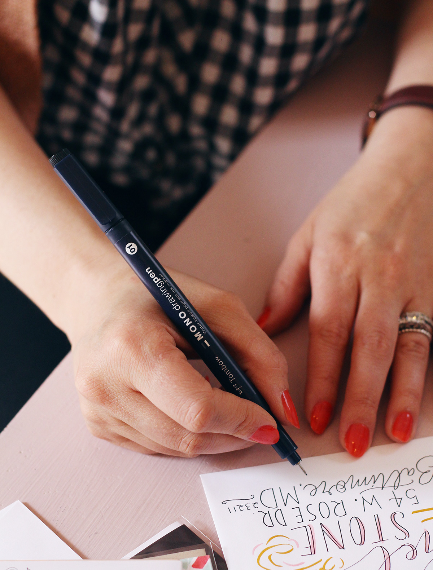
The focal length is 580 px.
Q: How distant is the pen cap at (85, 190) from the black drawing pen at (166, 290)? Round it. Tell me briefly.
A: Estimated: 4 cm.
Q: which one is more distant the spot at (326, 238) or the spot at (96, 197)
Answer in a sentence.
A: The spot at (326, 238), it's more distant.
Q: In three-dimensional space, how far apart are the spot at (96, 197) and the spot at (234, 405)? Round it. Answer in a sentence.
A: I get 8 cm.
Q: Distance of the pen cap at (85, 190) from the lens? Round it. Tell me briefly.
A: 20 cm.
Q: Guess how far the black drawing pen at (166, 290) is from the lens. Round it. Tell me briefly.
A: Maybe 20 cm.
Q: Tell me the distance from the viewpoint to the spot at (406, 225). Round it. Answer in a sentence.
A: Its depth is about 27 cm.
